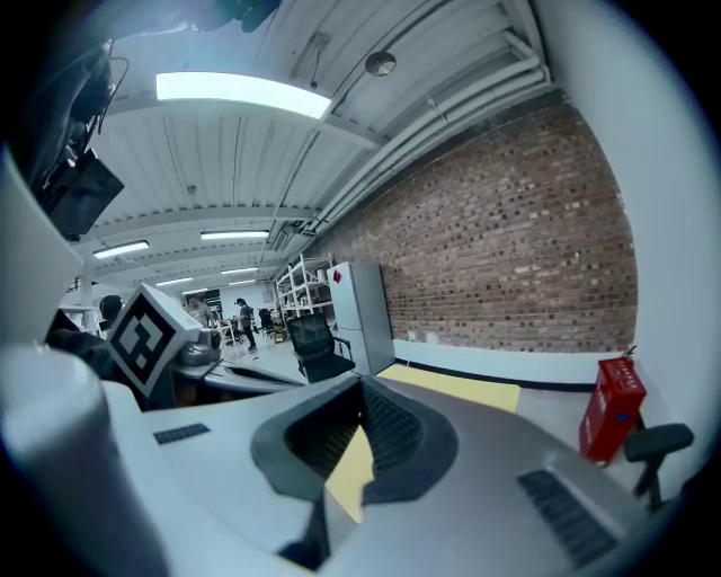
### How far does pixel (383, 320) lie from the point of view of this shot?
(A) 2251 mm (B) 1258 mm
A

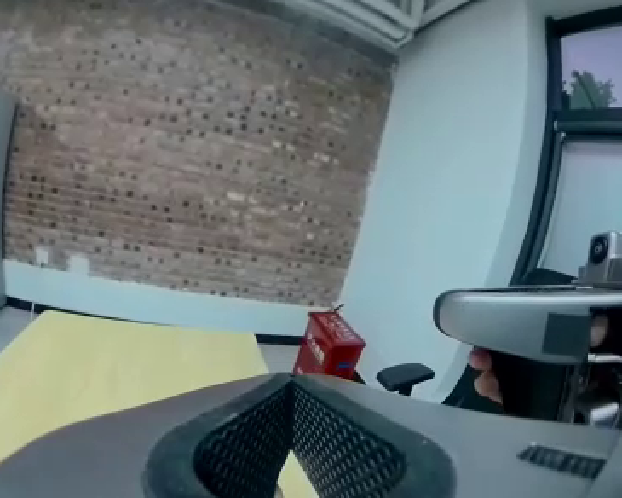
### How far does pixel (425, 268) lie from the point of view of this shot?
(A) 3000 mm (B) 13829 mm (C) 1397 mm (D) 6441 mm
C

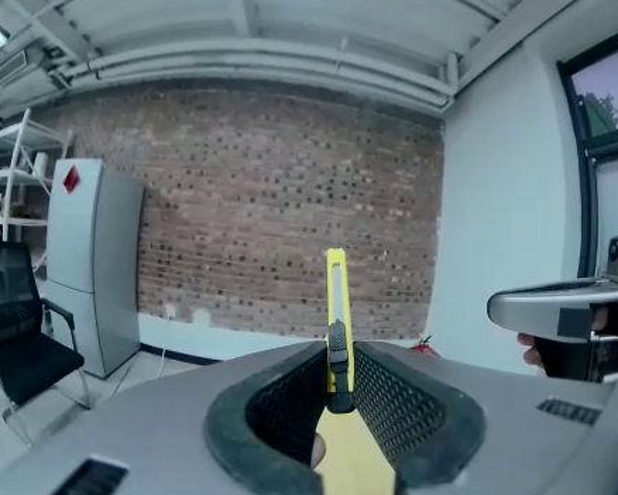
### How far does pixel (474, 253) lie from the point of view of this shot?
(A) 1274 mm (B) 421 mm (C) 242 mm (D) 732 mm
A

